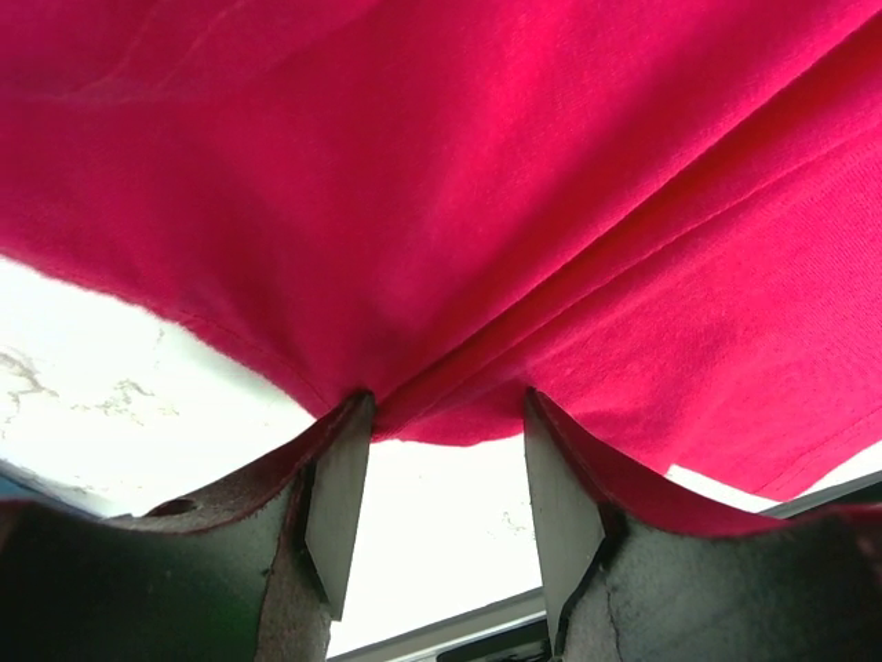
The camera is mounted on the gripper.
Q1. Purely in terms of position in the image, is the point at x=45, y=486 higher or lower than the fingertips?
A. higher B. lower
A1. B

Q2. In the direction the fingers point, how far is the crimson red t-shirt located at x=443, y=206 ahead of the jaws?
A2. 0.6 cm

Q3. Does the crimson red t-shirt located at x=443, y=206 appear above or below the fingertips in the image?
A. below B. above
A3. B

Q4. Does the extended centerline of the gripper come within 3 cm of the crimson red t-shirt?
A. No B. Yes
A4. A

